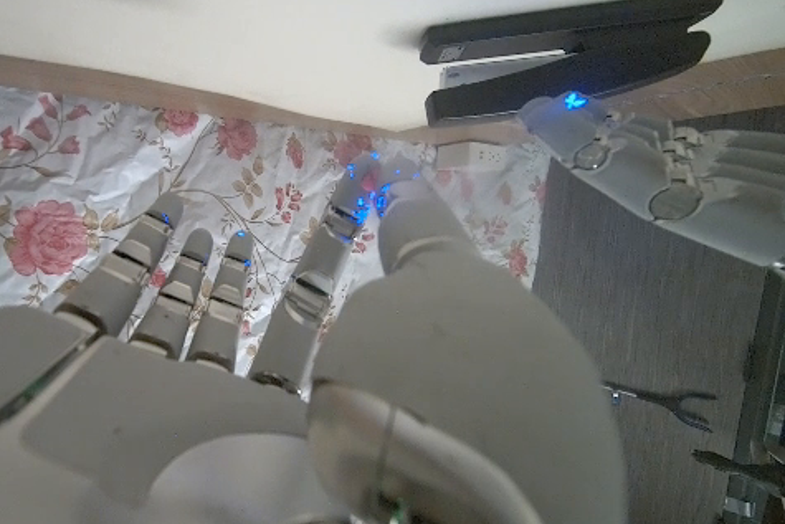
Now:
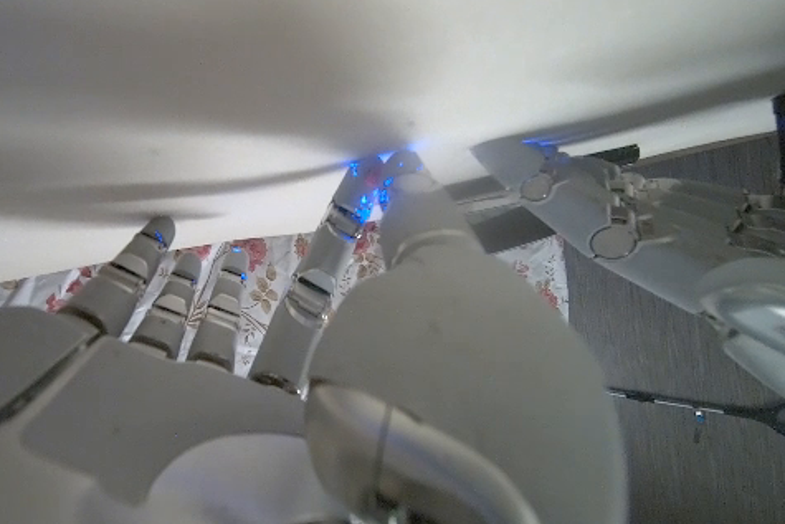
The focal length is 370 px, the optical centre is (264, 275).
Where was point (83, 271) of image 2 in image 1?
[48, 110]
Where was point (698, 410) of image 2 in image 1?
[616, 392]
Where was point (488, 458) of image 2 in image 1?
moved
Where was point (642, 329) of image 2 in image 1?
[585, 316]
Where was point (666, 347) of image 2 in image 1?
[602, 335]
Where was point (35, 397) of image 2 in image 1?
on the gripper
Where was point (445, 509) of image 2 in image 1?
on the gripper
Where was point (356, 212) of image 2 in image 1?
on the gripper
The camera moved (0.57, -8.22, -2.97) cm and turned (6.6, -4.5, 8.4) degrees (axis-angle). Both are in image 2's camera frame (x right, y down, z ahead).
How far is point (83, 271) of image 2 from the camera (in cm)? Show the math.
In image 1: (48, 110)
Lens distortion: small, but non-square pixels can throw off triangulation
Estimated depth ≈ 47.4 cm
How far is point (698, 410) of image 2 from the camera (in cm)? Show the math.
In image 1: (616, 392)
Lens distortion: small, but non-square pixels can throw off triangulation
Estimated depth ≈ 147.0 cm
